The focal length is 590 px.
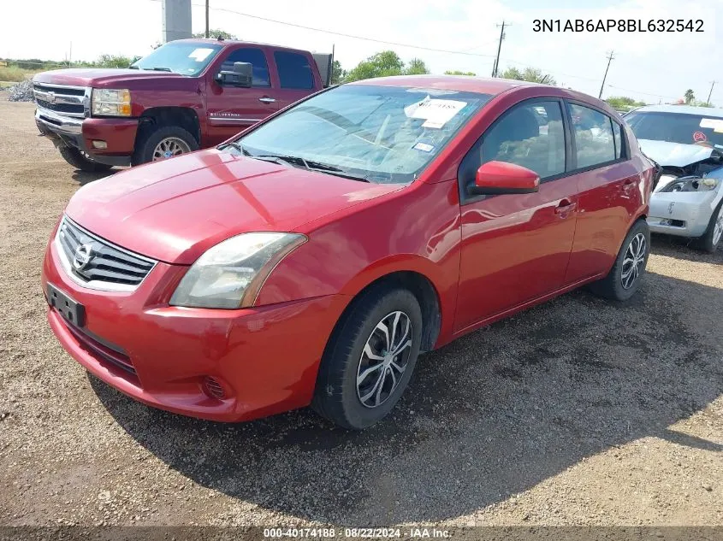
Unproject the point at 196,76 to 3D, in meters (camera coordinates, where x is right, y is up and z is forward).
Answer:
(-2.10, 2.46, 7.52)

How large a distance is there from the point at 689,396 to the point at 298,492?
2449 mm

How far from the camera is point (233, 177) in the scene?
302 centimetres

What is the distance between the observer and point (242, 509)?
2297 millimetres

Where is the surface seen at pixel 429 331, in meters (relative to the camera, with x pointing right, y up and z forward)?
(0.36, -0.32, 3.12)

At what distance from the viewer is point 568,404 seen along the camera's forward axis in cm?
328

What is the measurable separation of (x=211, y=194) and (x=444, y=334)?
140 cm

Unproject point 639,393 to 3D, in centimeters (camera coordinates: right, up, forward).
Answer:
(163, -72, 347)

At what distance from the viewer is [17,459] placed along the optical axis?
8.08 feet

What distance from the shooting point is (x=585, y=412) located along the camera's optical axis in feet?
10.6

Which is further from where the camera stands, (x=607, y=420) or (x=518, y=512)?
(x=607, y=420)

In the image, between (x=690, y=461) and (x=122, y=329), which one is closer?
(x=122, y=329)

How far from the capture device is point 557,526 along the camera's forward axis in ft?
7.78

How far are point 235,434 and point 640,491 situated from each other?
1.83 m

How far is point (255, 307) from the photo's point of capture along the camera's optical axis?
89.5 inches

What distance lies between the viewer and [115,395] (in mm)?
2955

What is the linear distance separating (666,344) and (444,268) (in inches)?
87.2

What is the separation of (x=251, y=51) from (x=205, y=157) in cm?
519

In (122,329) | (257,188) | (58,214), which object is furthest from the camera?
(58,214)

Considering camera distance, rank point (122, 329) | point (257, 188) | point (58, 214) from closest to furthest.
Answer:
point (122, 329), point (257, 188), point (58, 214)

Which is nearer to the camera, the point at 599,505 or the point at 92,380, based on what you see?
the point at 599,505

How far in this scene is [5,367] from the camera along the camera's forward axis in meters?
3.10

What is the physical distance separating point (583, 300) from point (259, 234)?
3.38 meters
